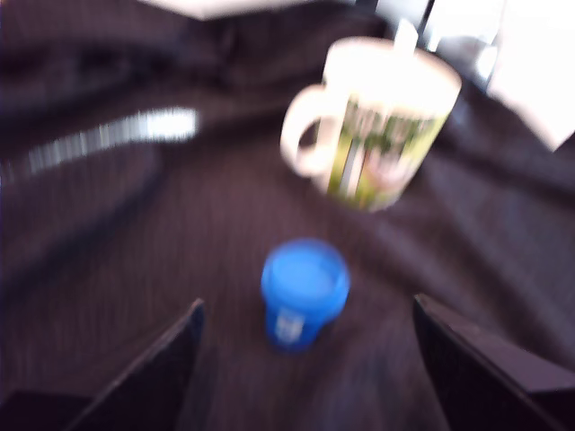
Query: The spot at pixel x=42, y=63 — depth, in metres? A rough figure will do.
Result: 0.29 m
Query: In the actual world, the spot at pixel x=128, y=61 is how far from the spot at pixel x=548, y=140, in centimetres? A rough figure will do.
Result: 35 cm
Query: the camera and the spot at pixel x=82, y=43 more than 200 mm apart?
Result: yes
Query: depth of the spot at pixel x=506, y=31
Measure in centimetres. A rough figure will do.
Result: 36 cm
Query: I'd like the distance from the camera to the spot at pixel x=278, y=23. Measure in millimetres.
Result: 366 mm
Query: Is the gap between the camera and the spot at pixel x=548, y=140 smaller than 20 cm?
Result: no
